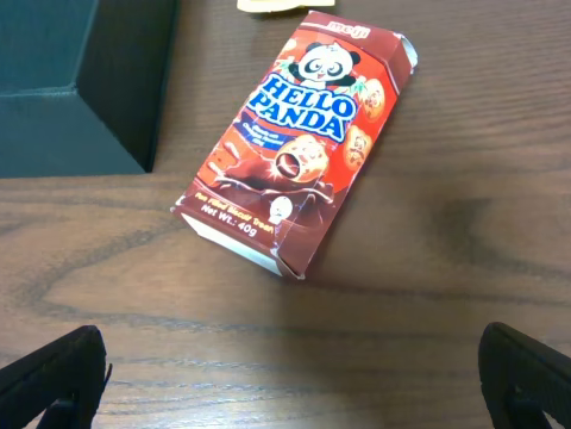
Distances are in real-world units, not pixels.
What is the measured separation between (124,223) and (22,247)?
62 mm

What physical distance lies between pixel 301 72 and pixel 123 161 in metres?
0.113

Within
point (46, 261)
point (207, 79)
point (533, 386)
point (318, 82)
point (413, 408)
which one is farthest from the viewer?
point (207, 79)

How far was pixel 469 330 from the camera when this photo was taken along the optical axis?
0.190m

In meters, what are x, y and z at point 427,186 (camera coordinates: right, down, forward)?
(0.081, -0.016, 0.220)

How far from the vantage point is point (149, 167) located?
0.783 feet

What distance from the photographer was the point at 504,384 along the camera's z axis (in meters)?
0.082

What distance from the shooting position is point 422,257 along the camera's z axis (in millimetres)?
205

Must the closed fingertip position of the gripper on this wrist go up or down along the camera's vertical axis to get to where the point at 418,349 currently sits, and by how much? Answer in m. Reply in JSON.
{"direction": "down", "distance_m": 0.032}

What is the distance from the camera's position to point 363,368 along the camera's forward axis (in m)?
0.187

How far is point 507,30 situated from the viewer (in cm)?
25.8

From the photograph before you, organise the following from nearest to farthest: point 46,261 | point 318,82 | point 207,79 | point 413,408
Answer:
point 413,408, point 318,82, point 46,261, point 207,79

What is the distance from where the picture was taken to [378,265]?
0.205 metres

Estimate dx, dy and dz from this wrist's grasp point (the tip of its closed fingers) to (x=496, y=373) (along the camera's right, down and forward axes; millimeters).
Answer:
(48, 1, -9)

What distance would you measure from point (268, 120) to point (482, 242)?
0.427ft

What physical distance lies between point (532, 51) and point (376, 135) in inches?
5.43

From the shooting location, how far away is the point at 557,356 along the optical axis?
0.244 ft

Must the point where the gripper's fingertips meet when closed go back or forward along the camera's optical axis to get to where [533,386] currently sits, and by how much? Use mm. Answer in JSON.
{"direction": "back", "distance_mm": 22}

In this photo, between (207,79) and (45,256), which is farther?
(207,79)

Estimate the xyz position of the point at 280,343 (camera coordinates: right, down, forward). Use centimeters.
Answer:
(-0.3, 6.5, 19.5)

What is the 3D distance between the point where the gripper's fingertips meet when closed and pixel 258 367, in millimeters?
105

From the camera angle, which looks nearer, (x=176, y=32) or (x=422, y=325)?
(x=422, y=325)

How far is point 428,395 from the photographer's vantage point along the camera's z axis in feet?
0.592

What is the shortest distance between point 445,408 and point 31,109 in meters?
0.235

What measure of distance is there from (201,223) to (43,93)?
88 mm

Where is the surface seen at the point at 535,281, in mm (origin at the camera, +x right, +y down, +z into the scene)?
(128, 34, 196)

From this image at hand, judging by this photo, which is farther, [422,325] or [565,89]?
[565,89]
